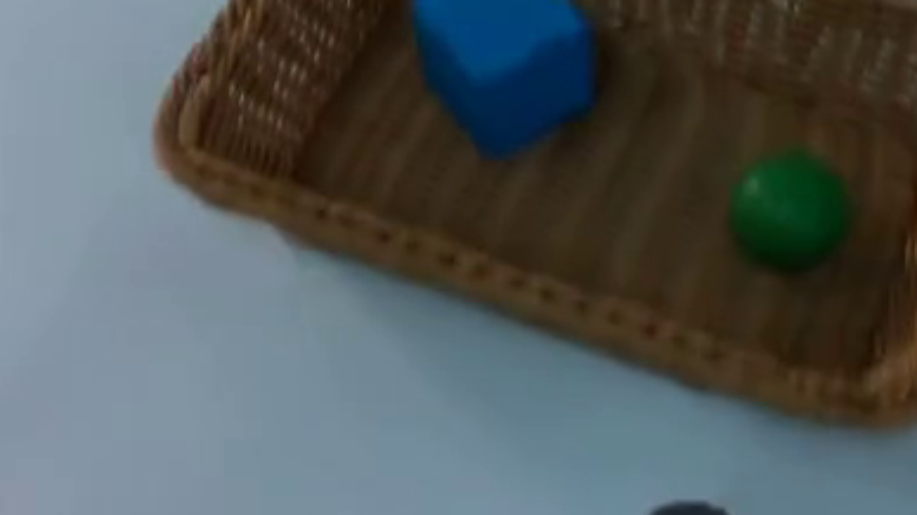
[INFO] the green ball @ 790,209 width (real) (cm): 4.4
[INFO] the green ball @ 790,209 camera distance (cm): 52.7
